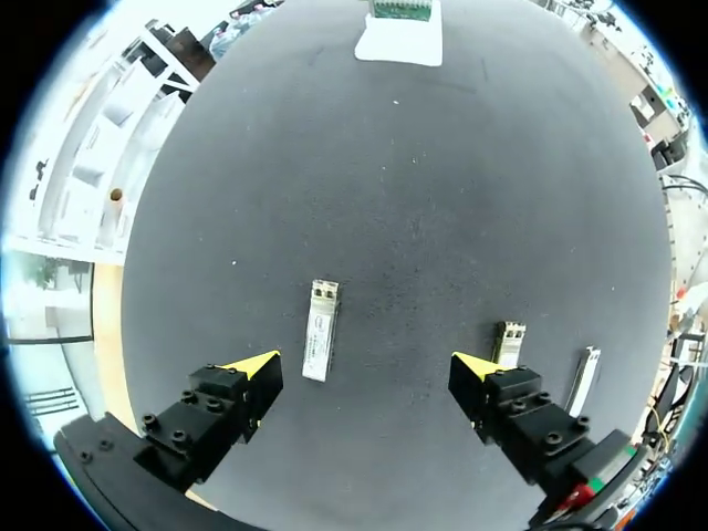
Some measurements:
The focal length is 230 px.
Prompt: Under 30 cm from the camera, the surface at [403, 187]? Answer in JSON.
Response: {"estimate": true}

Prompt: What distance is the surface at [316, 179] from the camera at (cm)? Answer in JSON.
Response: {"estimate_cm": 14.0}

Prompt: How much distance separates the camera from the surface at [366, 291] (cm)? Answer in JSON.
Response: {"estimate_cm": 12.9}

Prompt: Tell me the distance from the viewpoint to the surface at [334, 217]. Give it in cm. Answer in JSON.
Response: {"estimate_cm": 13.6}

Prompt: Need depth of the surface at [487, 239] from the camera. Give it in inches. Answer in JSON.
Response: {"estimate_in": 4.9}

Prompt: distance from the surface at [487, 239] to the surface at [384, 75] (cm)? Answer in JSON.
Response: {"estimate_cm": 15.6}

